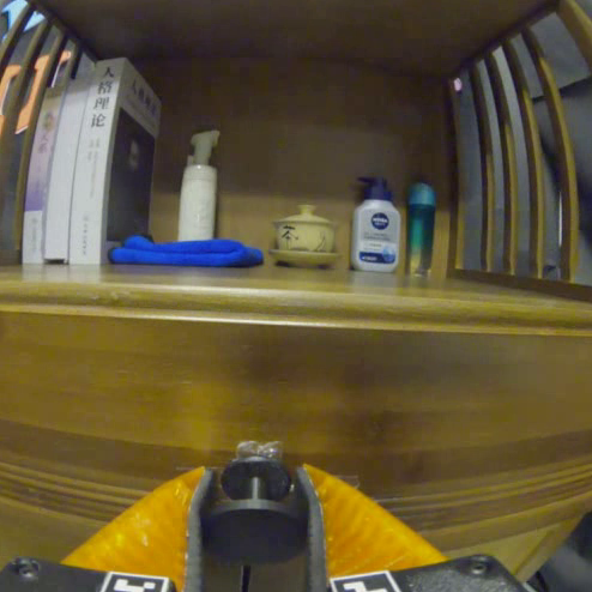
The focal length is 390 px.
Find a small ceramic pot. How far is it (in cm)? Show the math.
Location: (304, 234)
Opposite edges: (275, 226), (333, 229)
Apparent size = sqrt((333 - 275)**2 + (229 - 226)**2) = 58 px
Physical size ~ 6.7 cm
Depth = focal length * physical size / apparent size = 390 * 6.7 / 58 = 45.1 cm
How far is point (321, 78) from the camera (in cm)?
44.7
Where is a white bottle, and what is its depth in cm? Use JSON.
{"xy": [198, 186], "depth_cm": 43.9}
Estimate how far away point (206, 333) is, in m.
0.150
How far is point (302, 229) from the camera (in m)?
0.419
